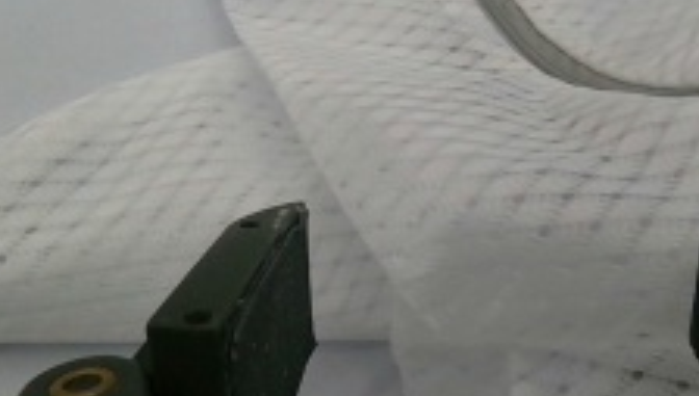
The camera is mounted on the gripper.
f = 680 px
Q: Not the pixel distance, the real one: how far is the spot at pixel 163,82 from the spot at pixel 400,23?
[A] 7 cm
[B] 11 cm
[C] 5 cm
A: [A] 7 cm
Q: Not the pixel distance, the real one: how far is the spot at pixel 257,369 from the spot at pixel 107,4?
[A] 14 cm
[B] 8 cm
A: [A] 14 cm
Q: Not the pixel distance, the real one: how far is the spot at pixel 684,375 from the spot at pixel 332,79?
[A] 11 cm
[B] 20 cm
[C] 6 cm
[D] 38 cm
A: [A] 11 cm
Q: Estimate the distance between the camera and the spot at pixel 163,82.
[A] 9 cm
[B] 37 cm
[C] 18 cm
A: [C] 18 cm
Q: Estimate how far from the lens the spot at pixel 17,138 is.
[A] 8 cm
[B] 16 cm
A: [B] 16 cm
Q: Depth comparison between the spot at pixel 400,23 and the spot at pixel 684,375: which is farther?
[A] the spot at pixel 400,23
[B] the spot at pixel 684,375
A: [A] the spot at pixel 400,23
